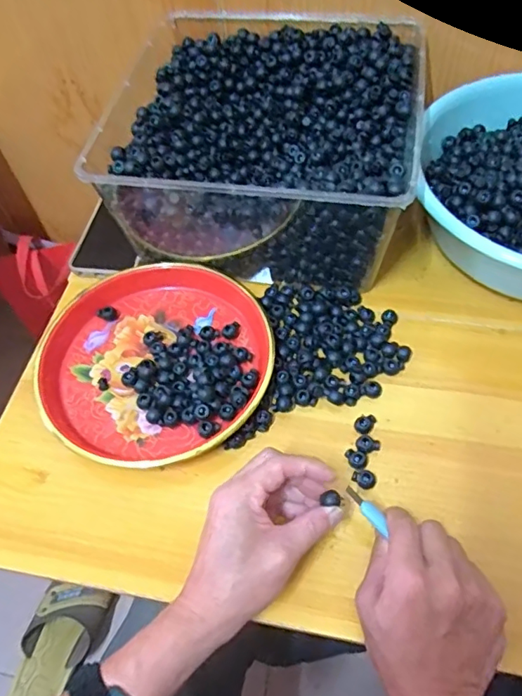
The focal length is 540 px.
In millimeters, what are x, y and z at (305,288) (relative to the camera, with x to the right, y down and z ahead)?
(45, -59, 536)

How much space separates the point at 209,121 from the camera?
563 millimetres

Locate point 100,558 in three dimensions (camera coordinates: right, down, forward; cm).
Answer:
(-13.0, 17.0, 43.7)

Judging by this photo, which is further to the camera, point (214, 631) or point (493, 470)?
point (493, 470)

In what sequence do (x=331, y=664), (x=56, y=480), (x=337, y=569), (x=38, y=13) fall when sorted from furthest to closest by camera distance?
(x=331, y=664)
(x=38, y=13)
(x=56, y=480)
(x=337, y=569)

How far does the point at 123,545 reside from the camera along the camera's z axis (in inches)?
17.24

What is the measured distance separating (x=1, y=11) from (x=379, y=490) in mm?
655

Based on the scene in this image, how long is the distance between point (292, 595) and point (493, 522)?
0.548 ft

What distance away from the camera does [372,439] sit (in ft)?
1.513

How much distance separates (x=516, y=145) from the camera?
1.750 ft

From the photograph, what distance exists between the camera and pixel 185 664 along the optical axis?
34.3cm

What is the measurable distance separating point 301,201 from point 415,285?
0.546 ft

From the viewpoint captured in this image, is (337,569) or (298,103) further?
(298,103)

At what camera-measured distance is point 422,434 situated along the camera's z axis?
18.37 inches

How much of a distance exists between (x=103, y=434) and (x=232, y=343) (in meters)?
0.145

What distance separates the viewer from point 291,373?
49.2 centimetres

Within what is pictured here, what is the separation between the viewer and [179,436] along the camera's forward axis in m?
0.478

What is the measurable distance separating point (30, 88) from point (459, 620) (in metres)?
0.757

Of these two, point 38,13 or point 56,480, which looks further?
point 38,13

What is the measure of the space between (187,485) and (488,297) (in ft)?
1.116

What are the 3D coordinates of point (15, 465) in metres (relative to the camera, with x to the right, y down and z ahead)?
(-0.213, 0.102, 0.471)

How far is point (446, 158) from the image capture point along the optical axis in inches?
21.52

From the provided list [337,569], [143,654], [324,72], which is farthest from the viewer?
[324,72]
